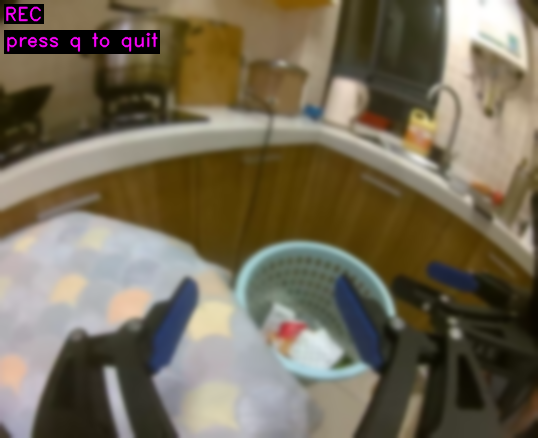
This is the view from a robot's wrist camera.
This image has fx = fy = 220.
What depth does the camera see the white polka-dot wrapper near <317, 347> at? 31.8 cm
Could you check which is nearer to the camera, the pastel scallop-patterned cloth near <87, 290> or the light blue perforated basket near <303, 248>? the pastel scallop-patterned cloth
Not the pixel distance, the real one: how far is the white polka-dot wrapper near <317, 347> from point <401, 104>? 123.5 cm
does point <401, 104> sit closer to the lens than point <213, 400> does no
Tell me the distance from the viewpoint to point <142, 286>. 21.4 cm
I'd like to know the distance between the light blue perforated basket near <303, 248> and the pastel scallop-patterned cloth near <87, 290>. 37.1 cm
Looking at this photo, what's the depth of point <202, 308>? 21.4 cm
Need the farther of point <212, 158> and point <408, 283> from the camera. point <212, 158>
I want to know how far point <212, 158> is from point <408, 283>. 46.5 cm
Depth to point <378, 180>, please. 62.3 cm
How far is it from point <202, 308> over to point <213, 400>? 10.0 cm
